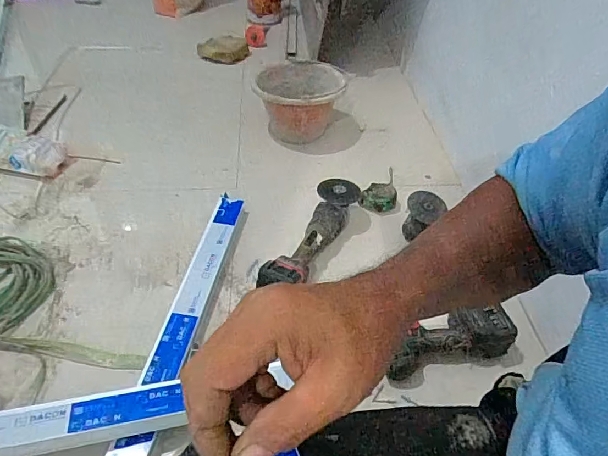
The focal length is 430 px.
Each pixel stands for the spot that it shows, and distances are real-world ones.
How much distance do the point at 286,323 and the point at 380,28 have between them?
1.455m

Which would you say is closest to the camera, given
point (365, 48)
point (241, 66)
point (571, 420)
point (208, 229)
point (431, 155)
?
point (571, 420)

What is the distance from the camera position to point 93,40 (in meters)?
2.000

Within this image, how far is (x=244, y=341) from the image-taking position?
219 mm

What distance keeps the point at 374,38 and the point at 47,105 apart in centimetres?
108.4

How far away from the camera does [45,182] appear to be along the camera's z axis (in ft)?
3.563

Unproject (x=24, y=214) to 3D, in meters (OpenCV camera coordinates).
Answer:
(-0.647, -0.031, 1.002)

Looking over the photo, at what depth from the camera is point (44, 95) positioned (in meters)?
1.355

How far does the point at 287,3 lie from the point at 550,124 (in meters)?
1.337

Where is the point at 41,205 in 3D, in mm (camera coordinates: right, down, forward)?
(-629, -53, 1038)

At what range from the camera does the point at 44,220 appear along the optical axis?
100.5cm

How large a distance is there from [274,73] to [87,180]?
0.591m

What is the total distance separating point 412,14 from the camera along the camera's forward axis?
1.426m

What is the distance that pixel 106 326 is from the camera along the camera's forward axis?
32.06 inches

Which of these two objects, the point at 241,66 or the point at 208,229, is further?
the point at 241,66

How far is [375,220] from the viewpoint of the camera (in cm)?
104.8

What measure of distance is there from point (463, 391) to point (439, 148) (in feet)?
2.480

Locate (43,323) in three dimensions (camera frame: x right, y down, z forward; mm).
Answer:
(-492, 181, 818)

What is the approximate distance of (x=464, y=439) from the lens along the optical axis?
0.335m

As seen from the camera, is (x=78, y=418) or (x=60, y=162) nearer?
(x=78, y=418)

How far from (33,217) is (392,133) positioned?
959mm

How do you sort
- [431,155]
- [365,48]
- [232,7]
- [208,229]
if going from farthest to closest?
1. [232,7]
2. [365,48]
3. [431,155]
4. [208,229]

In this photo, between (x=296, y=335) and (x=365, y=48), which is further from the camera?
(x=365, y=48)
